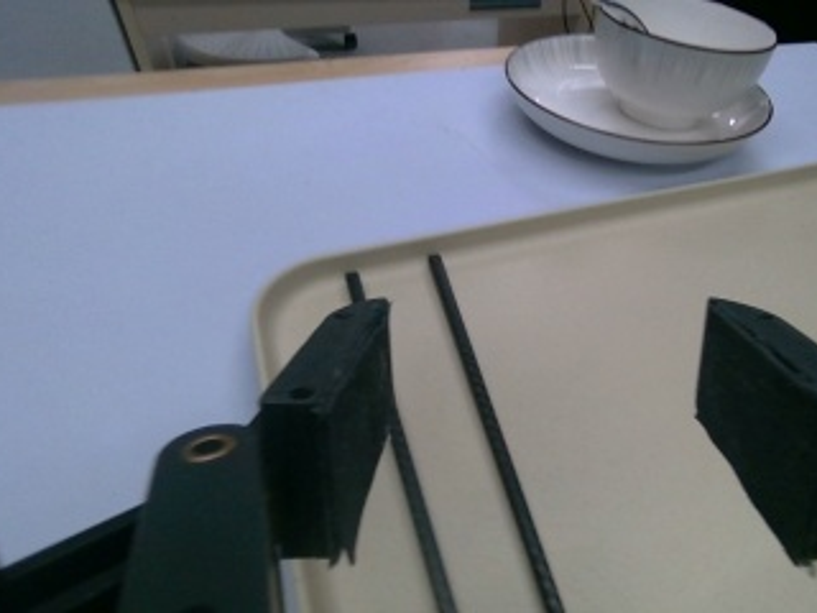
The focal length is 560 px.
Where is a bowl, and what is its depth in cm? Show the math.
Position in the image: (685, 49)
Opposite edges: (598, 65), (767, 65)
Size in pixels = 767 - 598 = 169 px
Actual size ≈ 10.0 cm
Depth = focal length * actual size / size in pixels = 560 * 10.0 / 169 = 33.1 cm
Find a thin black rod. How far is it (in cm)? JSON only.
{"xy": [478, 386], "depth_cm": 21.0}
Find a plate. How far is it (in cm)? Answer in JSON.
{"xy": [552, 75], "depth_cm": 41.7}
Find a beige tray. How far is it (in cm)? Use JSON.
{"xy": [815, 241], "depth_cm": 30.2}
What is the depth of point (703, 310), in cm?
25.6
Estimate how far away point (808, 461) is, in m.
0.072
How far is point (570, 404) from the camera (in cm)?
21.1
